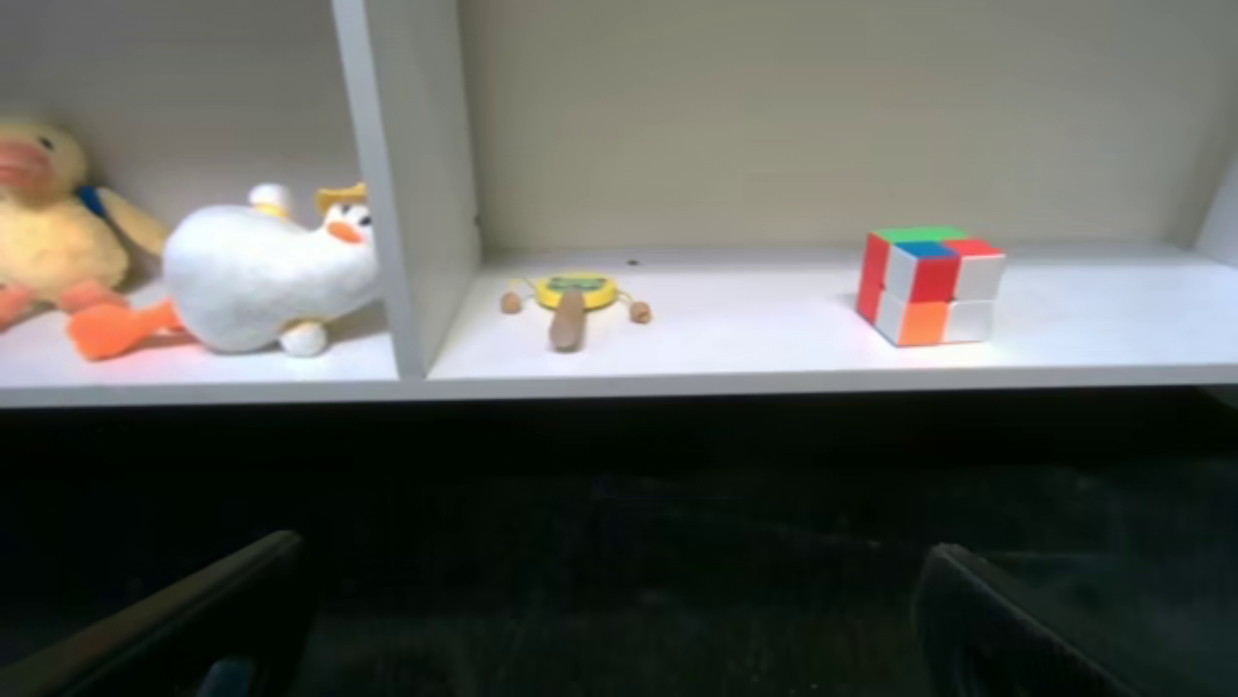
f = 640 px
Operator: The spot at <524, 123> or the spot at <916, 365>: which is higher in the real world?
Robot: Of the spot at <524, 123> and the spot at <916, 365>, the spot at <524, 123> is higher.
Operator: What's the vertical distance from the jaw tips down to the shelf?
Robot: To bring its tips level with the shelf, the hand must descend 0.09 m.
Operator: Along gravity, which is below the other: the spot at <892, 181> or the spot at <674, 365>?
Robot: Of the spot at <892, 181> and the spot at <674, 365>, the spot at <674, 365> is lower.
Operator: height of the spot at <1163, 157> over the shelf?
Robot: The spot at <1163, 157> is 0.06 m above the shelf.
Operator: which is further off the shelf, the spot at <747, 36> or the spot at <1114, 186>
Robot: The one that's higher is the spot at <747, 36>.
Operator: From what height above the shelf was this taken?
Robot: The lens's height over the shelf is 0.16 m.
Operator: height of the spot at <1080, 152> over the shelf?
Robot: The spot at <1080, 152> is 0.07 m above the shelf.
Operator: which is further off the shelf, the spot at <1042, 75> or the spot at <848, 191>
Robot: Of the spot at <1042, 75> and the spot at <848, 191>, the spot at <1042, 75> is higher.
